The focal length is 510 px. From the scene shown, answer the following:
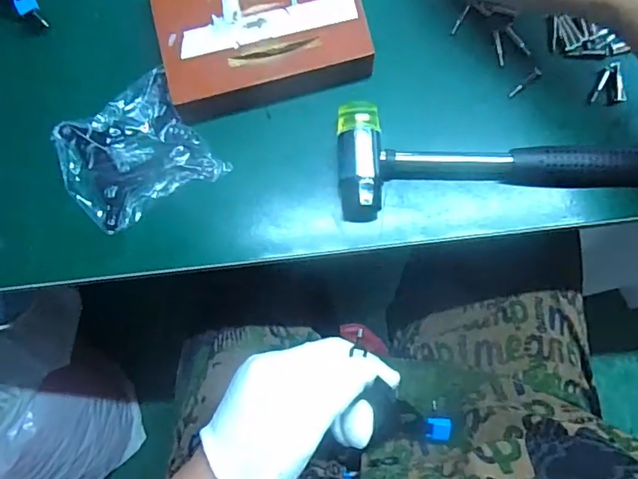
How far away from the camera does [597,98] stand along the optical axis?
366 mm

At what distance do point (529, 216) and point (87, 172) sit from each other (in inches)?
12.21

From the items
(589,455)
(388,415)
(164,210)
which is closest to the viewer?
(589,455)

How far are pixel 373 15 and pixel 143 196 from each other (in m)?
0.210

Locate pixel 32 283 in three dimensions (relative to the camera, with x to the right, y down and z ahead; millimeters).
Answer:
(-203, 31, 355)

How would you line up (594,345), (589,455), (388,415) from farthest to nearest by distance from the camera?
(594,345) → (388,415) → (589,455)

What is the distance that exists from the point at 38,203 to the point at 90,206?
4.9cm

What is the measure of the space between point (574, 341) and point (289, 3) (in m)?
0.403

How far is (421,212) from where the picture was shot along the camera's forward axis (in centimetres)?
35.7

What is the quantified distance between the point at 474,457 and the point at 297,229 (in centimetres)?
18.1

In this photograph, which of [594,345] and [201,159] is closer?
[201,159]

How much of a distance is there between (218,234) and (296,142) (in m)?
0.086

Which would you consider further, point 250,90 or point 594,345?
point 594,345

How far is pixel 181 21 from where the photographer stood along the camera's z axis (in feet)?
1.153

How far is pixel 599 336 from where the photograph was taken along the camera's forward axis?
1090 mm

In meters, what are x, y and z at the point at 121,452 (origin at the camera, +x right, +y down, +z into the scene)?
(-0.412, 0.442, 1.038)

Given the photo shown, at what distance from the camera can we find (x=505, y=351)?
1.642 ft

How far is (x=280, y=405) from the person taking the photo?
0.298 m

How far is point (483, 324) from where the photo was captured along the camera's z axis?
1.691 feet

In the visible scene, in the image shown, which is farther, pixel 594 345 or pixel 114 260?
pixel 594 345

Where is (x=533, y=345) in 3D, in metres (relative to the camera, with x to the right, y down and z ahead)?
(0.205, 0.103, 0.498)

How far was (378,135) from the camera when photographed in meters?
0.345

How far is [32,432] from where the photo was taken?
2.625 ft
